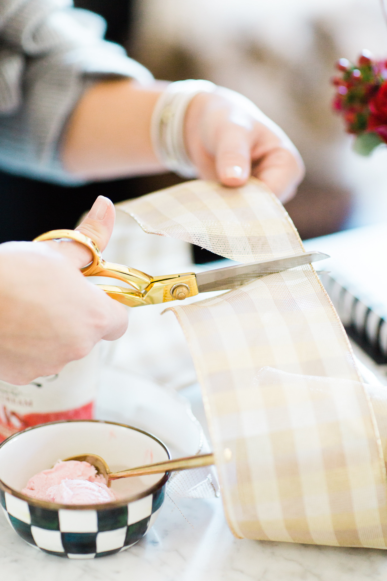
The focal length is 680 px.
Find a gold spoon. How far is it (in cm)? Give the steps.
Location: (147, 467)
Edges: (63, 461), (230, 458)
Size in pixels = sqrt((230 - 63)^2 + (461 - 458)^2) = 167 px
Real size: about 11.3 cm
Distance from the camera = focal length * real size / size in pixels = 680 * 11.3 / 167 = 46.0 cm
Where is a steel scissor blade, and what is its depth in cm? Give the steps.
Location: (250, 271)
Edges: (197, 284), (327, 255)
Size in pixels = sqrt((327 - 197)^2 + (284 - 255)^2) = 133 px
Real size: about 10.1 cm
Distance from the camera = focal length * real size / size in pixels = 680 * 10.1 / 133 = 51.6 cm
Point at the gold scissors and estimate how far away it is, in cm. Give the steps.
Location: (173, 283)
Edges: (33, 241), (328, 257)
Size in pixels = sqrt((328 - 33)^2 + (257 - 241)^2) = 295 px
Real size: about 22.1 cm
Distance from the camera = focal length * real size / size in pixels = 680 * 22.1 / 295 = 50.9 cm
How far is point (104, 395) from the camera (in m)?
0.635
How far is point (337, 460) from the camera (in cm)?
44.1
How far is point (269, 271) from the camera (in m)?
0.516
